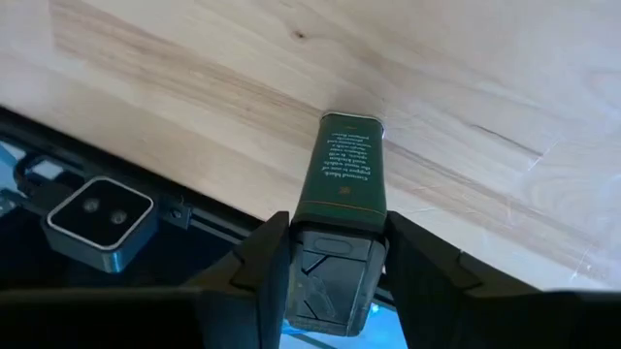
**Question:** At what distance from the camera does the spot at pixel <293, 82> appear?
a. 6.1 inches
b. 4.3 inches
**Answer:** a.

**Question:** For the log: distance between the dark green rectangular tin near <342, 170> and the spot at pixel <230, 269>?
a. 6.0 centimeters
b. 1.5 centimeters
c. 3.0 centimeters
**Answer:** a.

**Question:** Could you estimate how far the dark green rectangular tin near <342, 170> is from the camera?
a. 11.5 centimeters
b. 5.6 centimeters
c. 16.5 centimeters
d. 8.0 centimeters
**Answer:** a.

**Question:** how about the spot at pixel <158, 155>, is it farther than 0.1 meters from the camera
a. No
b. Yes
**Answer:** b.

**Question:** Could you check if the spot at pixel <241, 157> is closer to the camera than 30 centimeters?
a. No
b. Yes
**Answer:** b.

